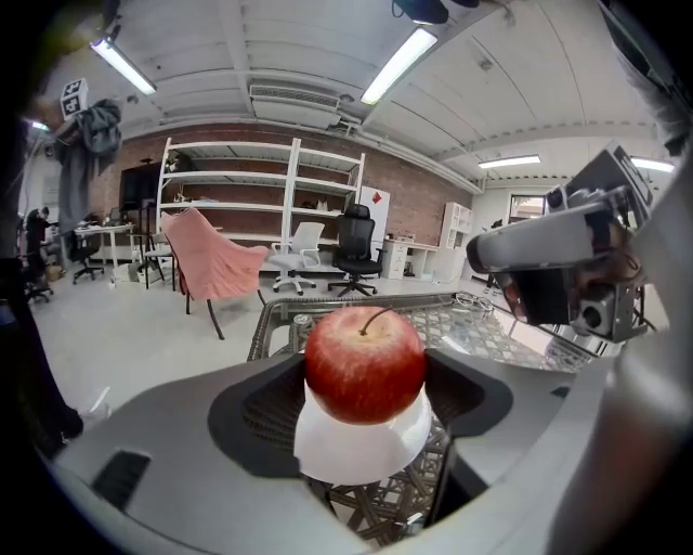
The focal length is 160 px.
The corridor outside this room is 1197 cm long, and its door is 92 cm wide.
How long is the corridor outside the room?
1197 cm
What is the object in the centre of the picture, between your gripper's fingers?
It is a red apple with a stem.
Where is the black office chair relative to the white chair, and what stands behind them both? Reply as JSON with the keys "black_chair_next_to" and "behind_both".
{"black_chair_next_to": "white chair", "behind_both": "white shelving unit"}
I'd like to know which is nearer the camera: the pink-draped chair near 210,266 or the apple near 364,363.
the apple
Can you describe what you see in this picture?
A gripper holds a red apple above a white dish on a woven, glass-topped table, in a bright room with chairs, white shelves, a brick wall and another robotic device on the right.
